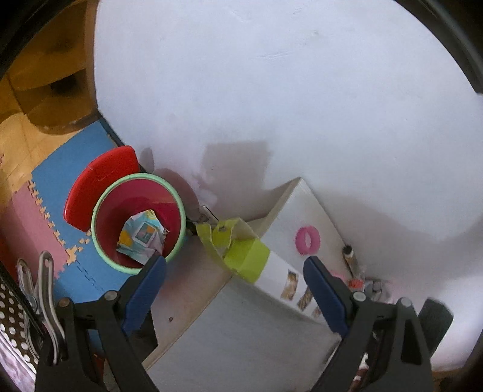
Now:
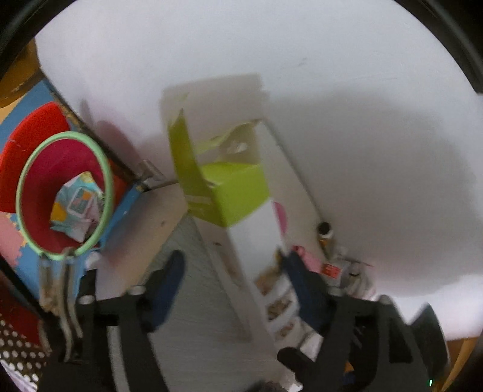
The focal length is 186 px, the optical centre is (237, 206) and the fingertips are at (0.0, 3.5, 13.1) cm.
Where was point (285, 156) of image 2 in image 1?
[315, 197]
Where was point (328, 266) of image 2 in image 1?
[353, 280]
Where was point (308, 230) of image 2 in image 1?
[335, 252]
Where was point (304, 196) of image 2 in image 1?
[330, 225]
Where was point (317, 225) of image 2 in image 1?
[342, 248]
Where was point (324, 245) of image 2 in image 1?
[349, 264]
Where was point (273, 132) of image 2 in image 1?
[307, 184]
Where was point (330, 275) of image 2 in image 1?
[354, 287]
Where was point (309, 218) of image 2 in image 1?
[334, 242]
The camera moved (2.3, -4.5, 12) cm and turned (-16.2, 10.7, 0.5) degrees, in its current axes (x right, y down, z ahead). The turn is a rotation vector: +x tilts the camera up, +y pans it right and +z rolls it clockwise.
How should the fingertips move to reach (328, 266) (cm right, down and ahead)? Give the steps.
Same point in image 1: (353, 280)
Lens distortion: too large to triangulate
Depth: about 25.1 cm
Right of the camera: about 14.1 cm
Down from the camera: about 9.1 cm
Offset = (right, down, depth) - fingertips = (14.1, 9.1, 25.1) - (0.0, 3.5, 13.1) = (14.1, 5.6, 12.0) cm
Between the fingers? no
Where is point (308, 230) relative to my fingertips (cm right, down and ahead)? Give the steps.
Same point in image 1: (335, 252)
Lens distortion: too large to triangulate
Depth: about 24.0 cm
Right of the camera: about 9.7 cm
Down from the camera: about 3.2 cm
Offset = (right, down, depth) - fingertips = (9.7, 3.2, 24.0) - (0.0, 3.5, 13.1) = (9.7, -0.3, 10.9) cm
Between the fingers? no
